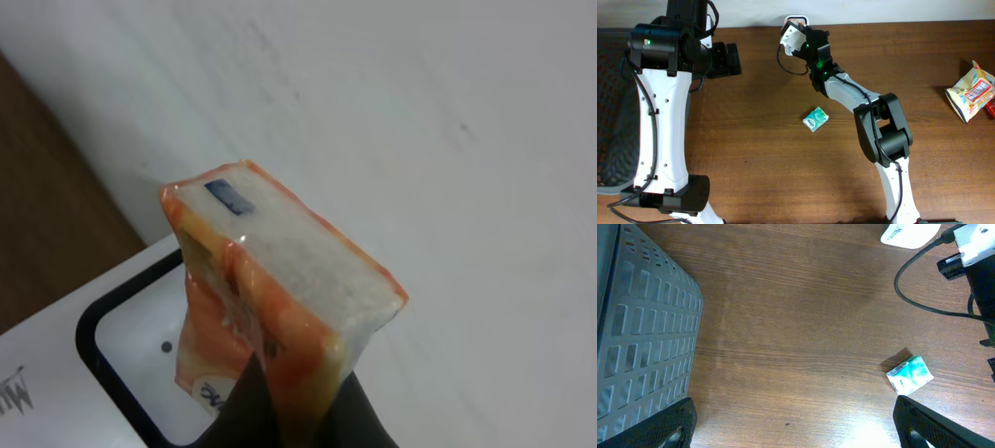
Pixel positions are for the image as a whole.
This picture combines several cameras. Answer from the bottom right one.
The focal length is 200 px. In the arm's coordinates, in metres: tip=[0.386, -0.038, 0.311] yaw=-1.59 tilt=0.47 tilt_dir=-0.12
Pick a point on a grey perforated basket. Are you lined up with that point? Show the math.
Grey perforated basket: pixel (640, 342)
Going straight down, the gripper lands at: (788, 354)
Gap right in the picture ≈ -0.158 m
Gap up in the picture ≈ 0.026 m
Picture right, in the arm's axes = (cos(yaw), sin(yaw)) = (cos(-1.59), sin(-1.59)) = (-0.019, -1.000)
Picture up, in the arm's axes = (-sin(yaw), cos(yaw)) = (1.000, -0.019)
Move = gap right × picture right + gap up × picture up = -0.158 × (-0.019, -1.000) + 0.026 × (1.000, -0.019) = (0.029, 0.158) m
Goal = tip + move = (0.386, -0.038) + (0.029, 0.158) = (0.415, 0.120) m
Distance to move = √(0.029² + 0.158²) = 0.161 m
Lined up (within 0.02 m)? 0.161 ≥ 0.02, so no
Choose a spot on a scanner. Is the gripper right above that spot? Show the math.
Scanner: pixel (910, 233)
Going straight down, the gripper lands at: (788, 354)
Gap right in the picture ≈ 0.228 m
Gap up in the picture ≈ 0.233 m
Picture right, in the arm's axes = (cos(yaw), sin(yaw)) = (cos(-1.59), sin(-1.59)) = (-0.019, -1.000)
Picture up, in the arm's axes = (-sin(yaw), cos(yaw)) = (1.000, -0.019)
Move = gap right × picture right + gap up × picture up = 0.228 × (-0.019, -1.000) + 0.233 × (1.000, -0.019) = (0.229, -0.232) m
Goal = tip + move = (0.386, -0.038) + (0.229, -0.232) = (0.615, -0.270) m
Distance to move = √(0.229² + (-0.232)²) = 0.326 m
Lined up (within 0.02 m)? 0.326 ≥ 0.02, so no
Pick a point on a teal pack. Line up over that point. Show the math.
Teal pack: pixel (910, 375)
Going straight down, the gripper lands at: (788, 354)
Gap right in the picture ≈ 0.243 m
Gap up in the picture ≈ -0.038 m
Picture right, in the arm's axes = (cos(yaw), sin(yaw)) = (cos(-1.59), sin(-1.59)) = (-0.019, -1.000)
Picture up, in the arm's axes = (-sin(yaw), cos(yaw)) = (1.000, -0.019)
Move = gap right × picture right + gap up × picture up = 0.243 × (-0.019, -1.000) + (-0.038) × (1.000, -0.019) = (-0.043, -0.242) m
Goal = tip + move = (0.386, -0.038) + (-0.043, -0.242) = (0.343, -0.280) m
Distance to move = √((-0.043)² + (-0.242)²) = 0.246 m
Lined up already (within 0.02 m)? 0.246 ≥ 0.02, so no
